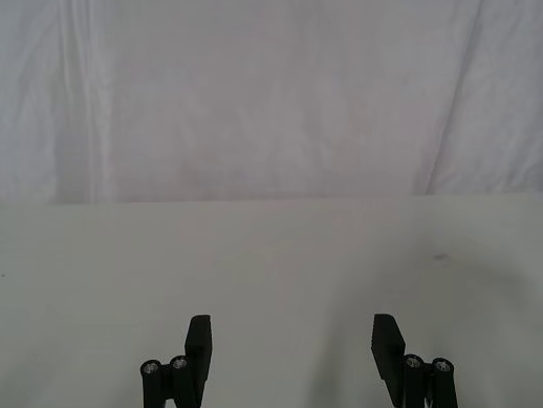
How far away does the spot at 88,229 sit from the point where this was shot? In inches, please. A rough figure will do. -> 20 inches
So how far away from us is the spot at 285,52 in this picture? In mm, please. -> 530 millimetres
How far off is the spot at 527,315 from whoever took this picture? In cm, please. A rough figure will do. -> 38 centimetres
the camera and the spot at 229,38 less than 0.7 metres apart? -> yes
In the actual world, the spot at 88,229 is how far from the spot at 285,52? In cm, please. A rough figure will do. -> 33 centimetres
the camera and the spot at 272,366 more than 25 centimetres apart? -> yes
